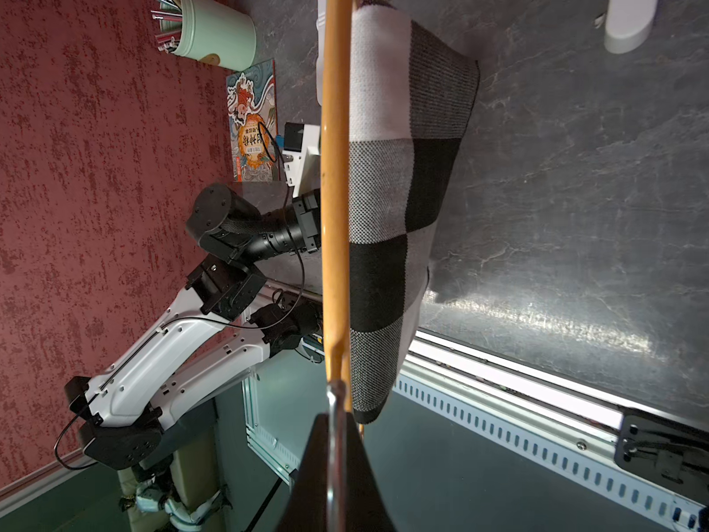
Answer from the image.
> What depth does the camera see point (264, 43) at in centimeters? Number only.
60.9
> depth from camera for point (309, 133)
Report lengths in centimeters. Number only.
35.1
> Say the depth of point (434, 289). Report lengths in centimeters. Number only.
48.4
> Camera-to-point (266, 373) range in centimeters? Number only.
84.6
> How far does point (68, 467) sit from point (472, 50) in centimeters? Number only.
92.1
> In terms of depth, which comes first from the camera: point (68, 467) or point (472, 50)?
point (472, 50)
> Give me the range from the camera to point (433, 270). Report lengths in centimeters. Number only.
47.9
